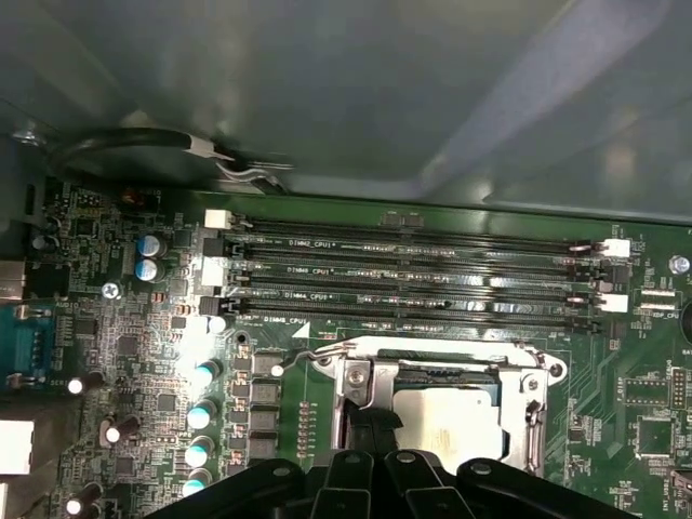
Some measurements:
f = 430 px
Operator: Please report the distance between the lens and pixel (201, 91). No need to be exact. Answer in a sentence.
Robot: Along the camera's viewing axis, pixel (201, 91) is 9 cm out.
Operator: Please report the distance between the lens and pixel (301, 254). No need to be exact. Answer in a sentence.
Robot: Along the camera's viewing axis, pixel (301, 254) is 17 cm out.
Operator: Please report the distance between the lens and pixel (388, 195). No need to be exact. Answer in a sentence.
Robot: Along the camera's viewing axis, pixel (388, 195) is 17 cm out.
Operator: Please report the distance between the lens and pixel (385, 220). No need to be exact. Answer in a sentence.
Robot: Along the camera's viewing axis, pixel (385, 220) is 17 cm out.
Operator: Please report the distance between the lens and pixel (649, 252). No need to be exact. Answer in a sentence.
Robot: Along the camera's viewing axis, pixel (649, 252) is 18 cm out.
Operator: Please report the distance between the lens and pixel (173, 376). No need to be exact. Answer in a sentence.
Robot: Along the camera's viewing axis, pixel (173, 376) is 16 cm out.
